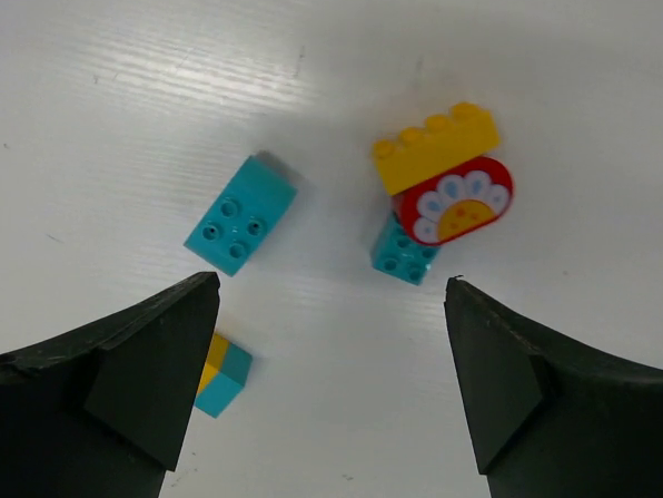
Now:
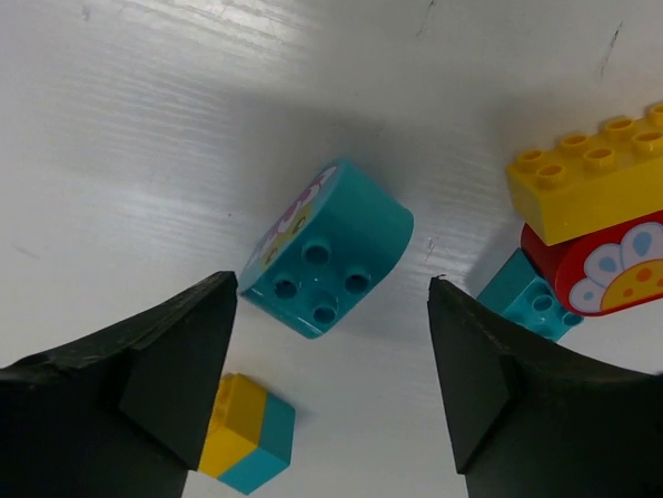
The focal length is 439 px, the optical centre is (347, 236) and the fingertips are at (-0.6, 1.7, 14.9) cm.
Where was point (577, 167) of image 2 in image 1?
[398, 143]
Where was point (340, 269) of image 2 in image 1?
[245, 219]
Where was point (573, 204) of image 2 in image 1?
[398, 166]
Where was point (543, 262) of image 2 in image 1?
[397, 212]
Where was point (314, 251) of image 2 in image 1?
[226, 208]
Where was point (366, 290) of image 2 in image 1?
[264, 233]
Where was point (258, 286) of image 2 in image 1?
[194, 234]
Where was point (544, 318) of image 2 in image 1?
[409, 254]
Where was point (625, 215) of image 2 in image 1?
[434, 171]
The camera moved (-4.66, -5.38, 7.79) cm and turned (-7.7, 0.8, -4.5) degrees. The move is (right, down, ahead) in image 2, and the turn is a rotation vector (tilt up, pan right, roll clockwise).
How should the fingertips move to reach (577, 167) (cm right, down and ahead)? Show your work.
Match in image 1: (398, 143)
Lens distortion: small
With the camera's turn undone = (398, 143) rotated by (7.7, -0.8, 4.5) degrees = (403, 84)
Parallax in x = 403 - 577 = -174 px
Pixels from centre = 403 - 347 = 56 px
Depth = (focal length * move right - pixels from centre * move ahead) / parallax = (439 * (-4.66) - 56 * 7.79) / (-174) = (-2045.74 - 436.24) / (-174) = -2481.98 / (-174) = 14.3 cm
Right of the camera = (x - centre x) * depth / focal length = (577 - 347) * 14.3 / 439 = 7.5 cm
Down from the camera = (y - centre y) * depth / focal length = (167 - 236) * 14.3 / 439 = -2.2 cm
Offset = (right, down, depth) - fingertips = (7.5, -2.2, 14.3) - (-0.6, 1.7, 14.9) = (8.1, -3.9, -0.6) cm
Would the fingertips close on that exact spot? no
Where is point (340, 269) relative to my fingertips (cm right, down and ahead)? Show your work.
Match in image 1: (245, 219)
Lens distortion: small
With the camera's turn undone = (245, 219) rotated by (7.7, -0.8, 4.5) degrees = (241, 151)
Parallax in y = 151 - 269 = -118 px
Pixels from centre = 151 - 236 = -85 px
Depth = (focal length * move down - pixels from centre * move ahead) / parallax = (439 * (-5.38) - (-85) * 7.79) / (-118) = (-2361.82 - (-662.15)) / (-118) = -1699.67 / (-118) = 14.4 cm
Right of the camera = (x - centre x) * depth / focal length = (340 - 347) * 14.4 / 439 = -0.2 cm
Down from the camera = (y - centre y) * depth / focal length = (269 - 236) * 14.4 / 439 = 1.1 cm
Offset = (right, down, depth) - fingertips = (-0.2, 1.1, 14.4) - (-0.6, 1.7, 14.9) = (0.4, -0.6, -0.5) cm
Would the fingertips close on that exact spot? yes
